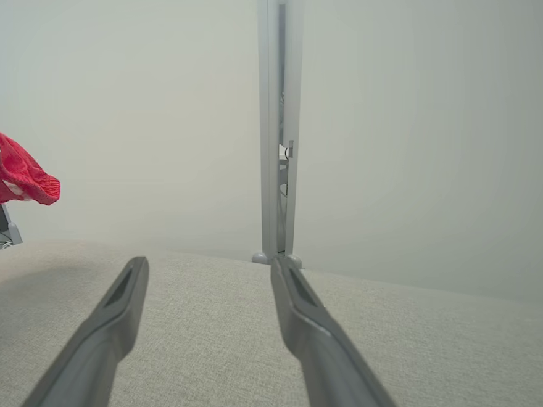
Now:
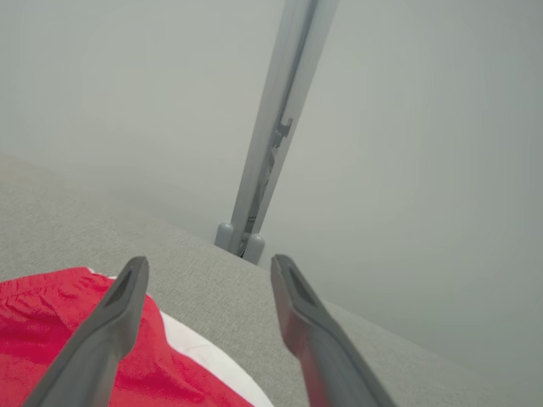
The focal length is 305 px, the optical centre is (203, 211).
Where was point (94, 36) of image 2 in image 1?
[104, 125]
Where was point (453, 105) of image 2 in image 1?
[428, 81]
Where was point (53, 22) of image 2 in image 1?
[67, 125]
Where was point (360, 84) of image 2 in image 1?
[341, 91]
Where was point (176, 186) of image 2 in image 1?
[204, 233]
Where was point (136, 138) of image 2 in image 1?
[158, 200]
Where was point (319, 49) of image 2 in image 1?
[296, 75]
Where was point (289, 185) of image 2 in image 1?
[309, 198]
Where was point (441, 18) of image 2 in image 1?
[389, 18]
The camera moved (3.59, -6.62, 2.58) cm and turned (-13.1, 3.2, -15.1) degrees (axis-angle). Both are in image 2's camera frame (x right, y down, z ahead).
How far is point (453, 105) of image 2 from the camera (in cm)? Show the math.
Same point in image 1: (428, 81)
Lens distortion: too large to triangulate
Depth by eye ≈ 43.4 cm
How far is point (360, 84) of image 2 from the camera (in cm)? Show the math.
Same point in image 1: (341, 91)
Lens distortion: small
With the camera's turn undone = (341, 91) rotated by (13.1, -3.2, 15.1) degrees = (373, 51)
Parallax in y = 51 - 84 = -33 px
Pixels from centre = 51 - 211 = -160 px
Depth = (focal length · move down - pixels from centre · move ahead) / parallax = (305 · (-6.62) - (-160) · 2.58) / (-33) = (-2019.1 - (-412.8)) / (-33) = -1606.3 / (-33) = 48.7 cm
